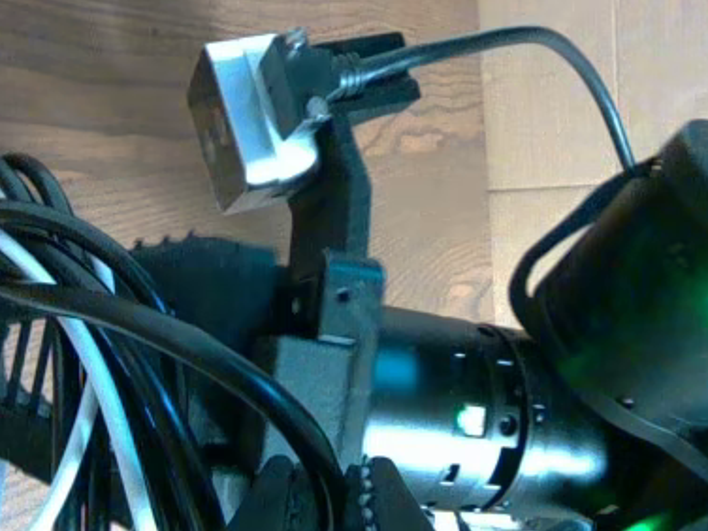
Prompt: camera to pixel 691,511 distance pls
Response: 0.153 m

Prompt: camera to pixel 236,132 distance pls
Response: 0.164 m

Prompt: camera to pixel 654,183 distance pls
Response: 0.129 m

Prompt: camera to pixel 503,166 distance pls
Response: 0.848 m

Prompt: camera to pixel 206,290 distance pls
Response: 0.133 m

